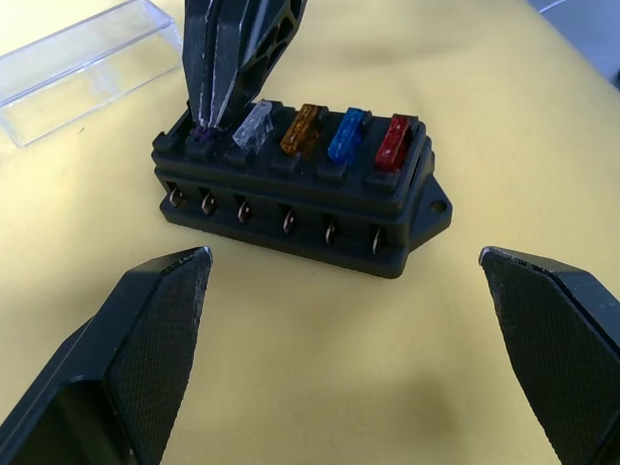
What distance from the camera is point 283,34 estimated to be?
137 mm

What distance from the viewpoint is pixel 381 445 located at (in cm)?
10.8

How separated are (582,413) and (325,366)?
70mm

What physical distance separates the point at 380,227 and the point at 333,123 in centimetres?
4.2

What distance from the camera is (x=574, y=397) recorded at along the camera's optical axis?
0.222 ft

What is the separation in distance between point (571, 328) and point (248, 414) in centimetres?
8.5

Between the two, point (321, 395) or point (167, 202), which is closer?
point (321, 395)

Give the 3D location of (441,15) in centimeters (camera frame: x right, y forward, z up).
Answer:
(7.5, 22.9, 12.5)

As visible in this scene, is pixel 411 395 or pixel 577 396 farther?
pixel 411 395

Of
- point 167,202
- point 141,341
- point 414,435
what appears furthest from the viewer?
point 167,202

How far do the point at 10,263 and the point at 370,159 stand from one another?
14.0 cm

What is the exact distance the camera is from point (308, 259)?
148 millimetres

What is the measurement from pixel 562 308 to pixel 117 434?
0.08 m

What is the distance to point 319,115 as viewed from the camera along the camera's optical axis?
138 millimetres

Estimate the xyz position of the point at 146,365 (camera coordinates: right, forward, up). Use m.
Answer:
(-0.027, 0.065, -0.022)

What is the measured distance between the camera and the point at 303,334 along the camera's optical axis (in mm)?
130

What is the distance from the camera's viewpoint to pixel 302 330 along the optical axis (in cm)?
13.1

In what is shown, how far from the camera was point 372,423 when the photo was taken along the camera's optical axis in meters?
0.11

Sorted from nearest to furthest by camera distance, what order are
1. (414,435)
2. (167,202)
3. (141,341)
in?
(141,341) → (414,435) → (167,202)

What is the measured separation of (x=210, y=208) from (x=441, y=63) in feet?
0.46

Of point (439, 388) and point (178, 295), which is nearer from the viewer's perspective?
point (178, 295)

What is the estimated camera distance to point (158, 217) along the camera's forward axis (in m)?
0.17

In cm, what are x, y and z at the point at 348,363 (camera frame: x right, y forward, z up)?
(1.2, 12.3, -4.0)
